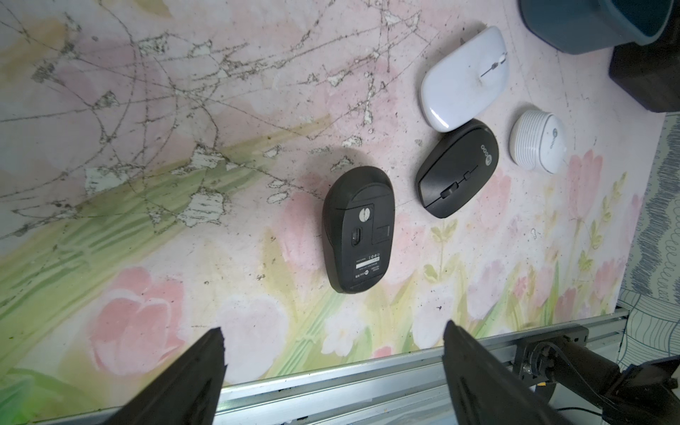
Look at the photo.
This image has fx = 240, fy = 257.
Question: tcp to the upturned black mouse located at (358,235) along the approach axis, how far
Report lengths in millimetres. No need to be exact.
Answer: 85 mm.

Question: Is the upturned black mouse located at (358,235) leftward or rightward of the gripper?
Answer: Right.

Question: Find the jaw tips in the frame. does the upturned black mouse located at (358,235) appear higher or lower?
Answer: Higher.

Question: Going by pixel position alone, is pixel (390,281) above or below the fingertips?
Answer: Above.

